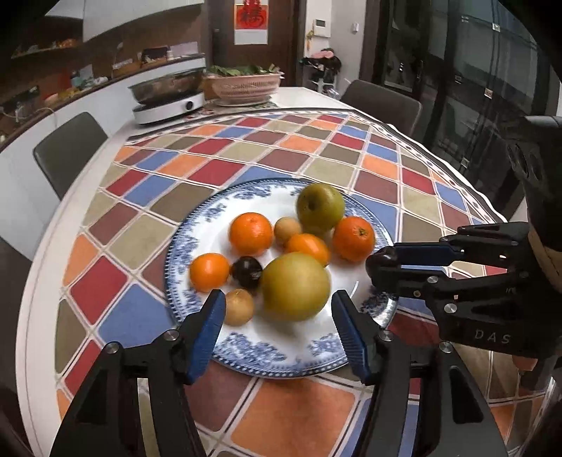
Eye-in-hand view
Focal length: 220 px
### depth from camera for point (x=436, y=251)
Answer in inches.
5.1 inches

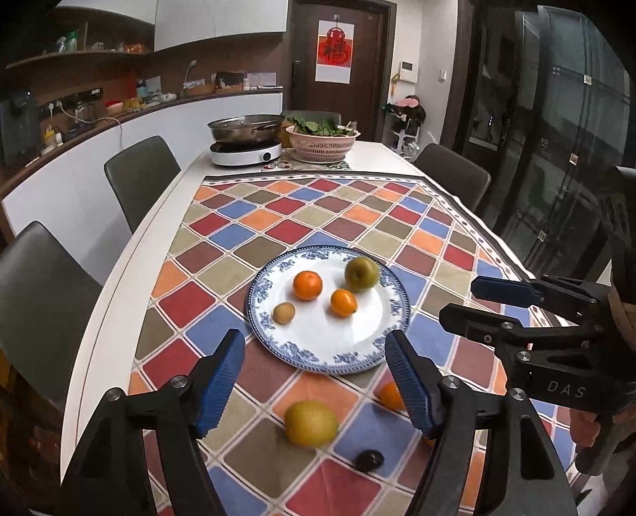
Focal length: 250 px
### depth from camera for point (x=340, y=466)
Answer in inches.
6.7 inches

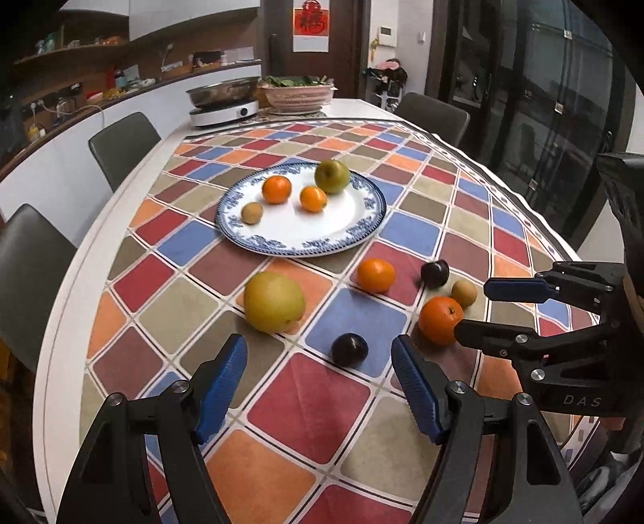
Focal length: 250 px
### depth from camera for point (x=178, y=433)
Answer in inches.
2.1 inches

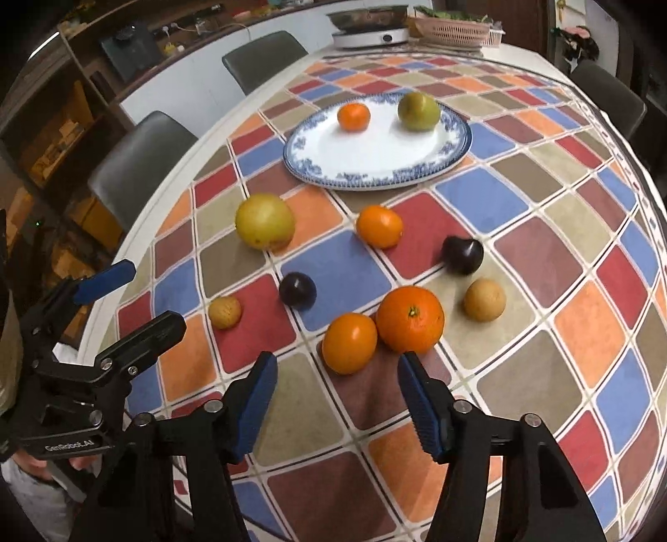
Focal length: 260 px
### depth from camera for point (x=503, y=444)
Answer in inches.
2.4 inches

